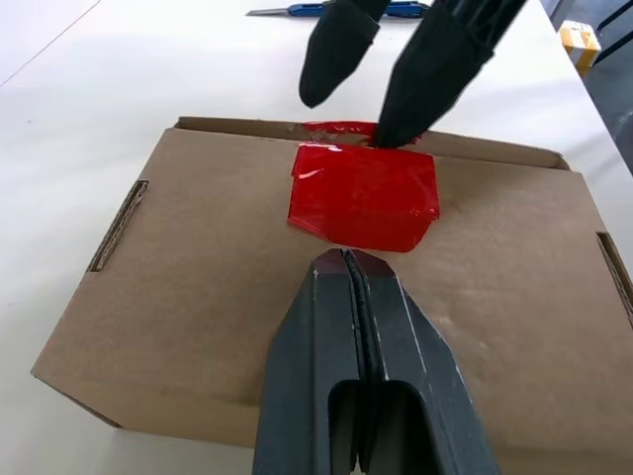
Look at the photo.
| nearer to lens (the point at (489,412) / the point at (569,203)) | The point at (489,412). |
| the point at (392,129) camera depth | 13.1cm. |
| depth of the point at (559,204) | 12.5cm. |
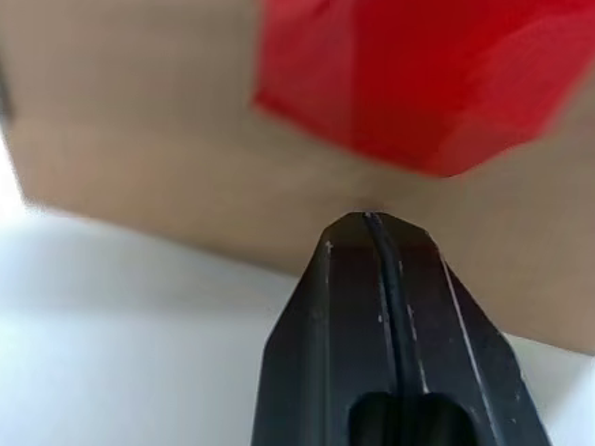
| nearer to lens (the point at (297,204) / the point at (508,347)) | The point at (508,347). |
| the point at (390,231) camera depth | 7.4cm. |
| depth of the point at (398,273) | 6.8cm. |
